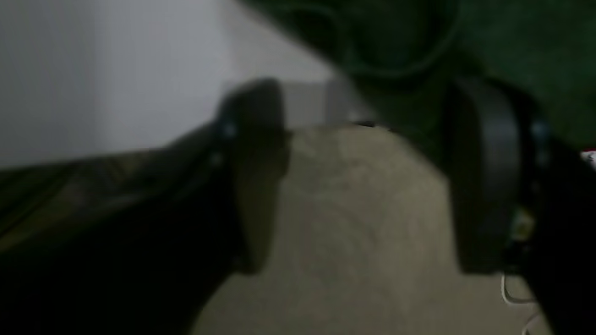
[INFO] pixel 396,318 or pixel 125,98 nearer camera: Pixel 125,98.
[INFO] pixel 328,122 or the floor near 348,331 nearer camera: Pixel 328,122.
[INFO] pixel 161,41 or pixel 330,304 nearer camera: Pixel 161,41.
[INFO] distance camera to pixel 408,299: 108.1 cm.
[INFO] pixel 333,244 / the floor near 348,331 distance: 26.4 cm.
